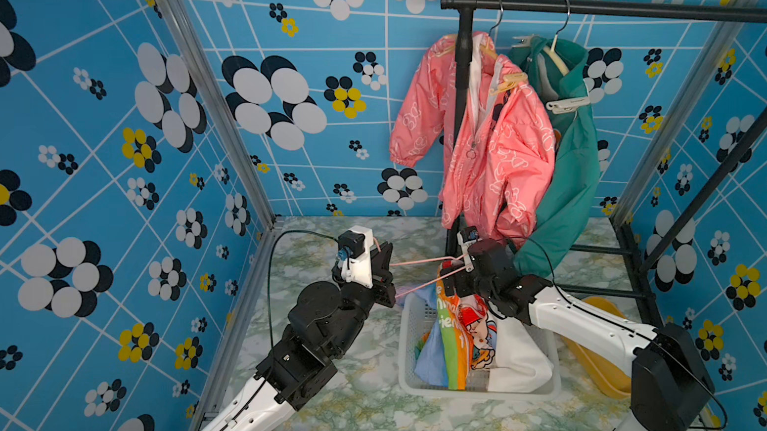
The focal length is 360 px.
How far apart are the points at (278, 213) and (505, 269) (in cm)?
89.6
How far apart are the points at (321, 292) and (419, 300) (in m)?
0.456
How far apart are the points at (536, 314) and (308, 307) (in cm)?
36.2
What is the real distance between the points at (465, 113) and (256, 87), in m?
0.557
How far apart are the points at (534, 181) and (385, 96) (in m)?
0.503
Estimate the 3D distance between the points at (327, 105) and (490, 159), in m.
0.522
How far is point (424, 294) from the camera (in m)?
0.902
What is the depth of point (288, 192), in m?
1.190
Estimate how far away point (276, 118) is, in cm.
98.8
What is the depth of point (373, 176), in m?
1.149
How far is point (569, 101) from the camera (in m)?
0.578
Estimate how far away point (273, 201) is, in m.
1.223
